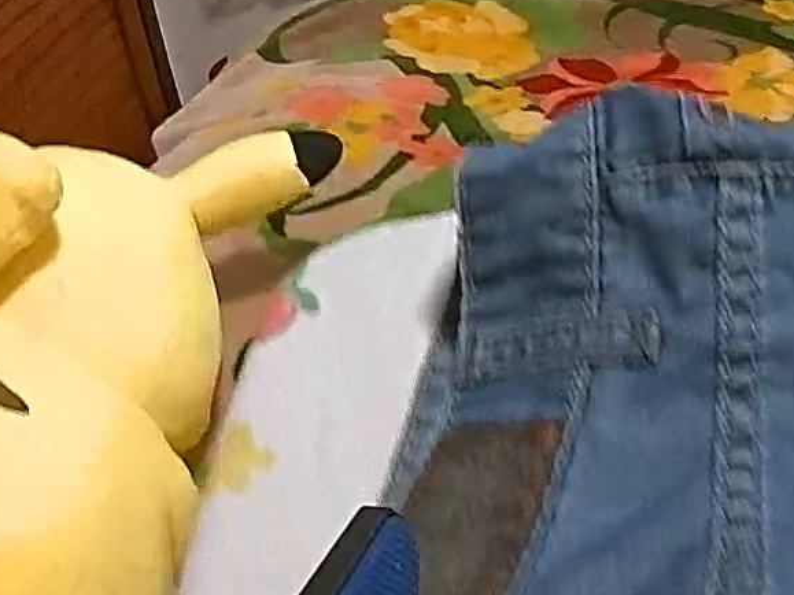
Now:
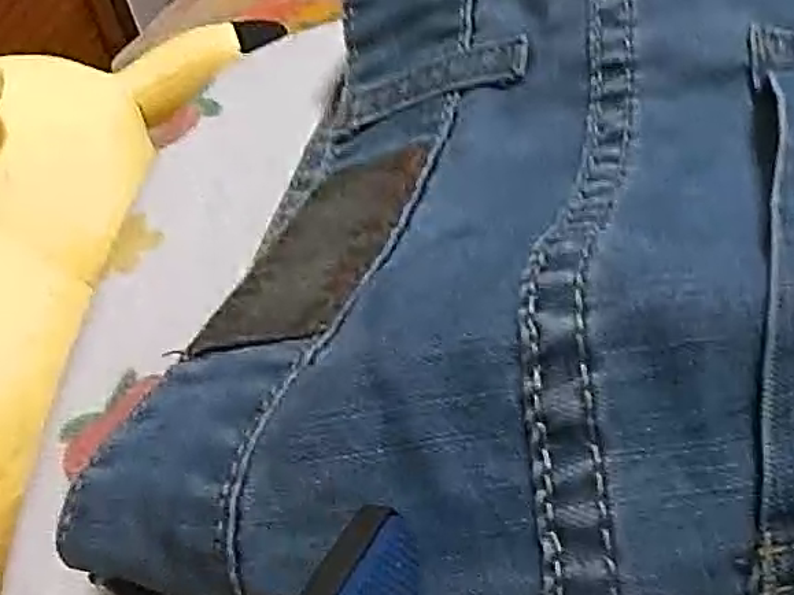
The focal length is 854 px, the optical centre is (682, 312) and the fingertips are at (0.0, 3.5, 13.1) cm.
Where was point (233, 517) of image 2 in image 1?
out of view
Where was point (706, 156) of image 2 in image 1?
out of view
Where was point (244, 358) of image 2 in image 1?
out of view
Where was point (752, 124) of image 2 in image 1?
out of view
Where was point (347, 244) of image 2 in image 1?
[492, 530]
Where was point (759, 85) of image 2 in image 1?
out of view
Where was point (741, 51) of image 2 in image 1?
out of view
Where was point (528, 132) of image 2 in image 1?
[661, 422]
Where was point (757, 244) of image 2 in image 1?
out of view
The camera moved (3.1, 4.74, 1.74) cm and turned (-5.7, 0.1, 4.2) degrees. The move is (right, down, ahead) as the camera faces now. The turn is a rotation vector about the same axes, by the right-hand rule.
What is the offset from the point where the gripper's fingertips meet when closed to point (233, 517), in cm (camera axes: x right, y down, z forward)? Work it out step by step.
In image 1: out of view, so can't triangulate
Depth ~ 11.8 cm
Right of the camera ~ -7.0 cm
Down from the camera ~ 3.2 cm
From the fingertips = (right, down, depth) - fingertips = (-7.0, 3.2, 11.8) - (0.0, 3.5, 13.1) = (-7.0, -0.3, -1.3) cm
If I closed now, would that point be between the fingertips? no
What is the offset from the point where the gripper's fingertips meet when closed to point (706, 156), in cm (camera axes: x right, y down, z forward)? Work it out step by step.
In image 1: out of view, so can't triangulate
Depth ~ 16.4 cm
Right of the camera = (x - centre x) * depth / focal length = (706 - 682) * 16.4 / 854 = 0.5 cm
Down from the camera = (y - centre y) * depth / focal length = (156 - 312) * 16.4 / 854 = -3.0 cm
From the fingertips = (right, down, depth) - fingertips = (0.5, -3.0, 16.4) - (0.0, 3.5, 13.1) = (0.5, -6.5, 3.3) cm
If I closed now, would that point be between the fingertips? no
